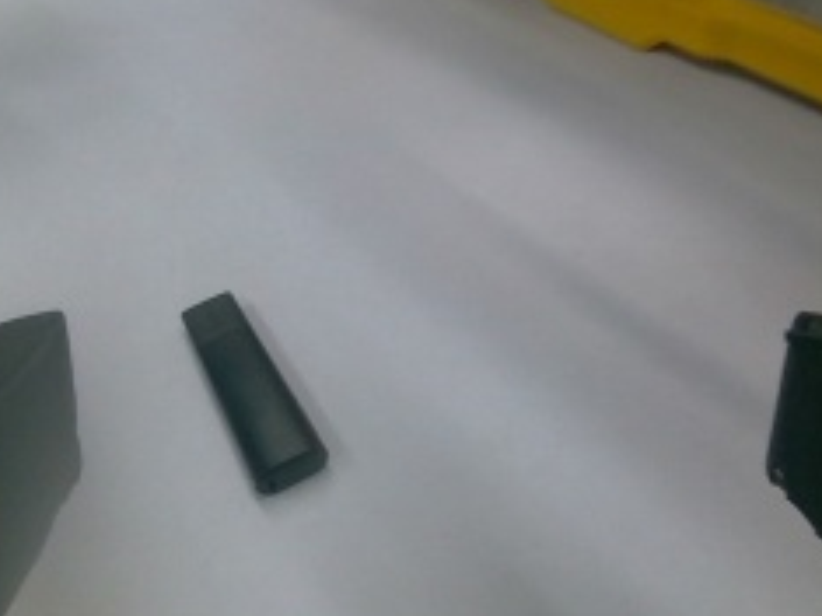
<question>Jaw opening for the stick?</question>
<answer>Around 0.017m.</answer>
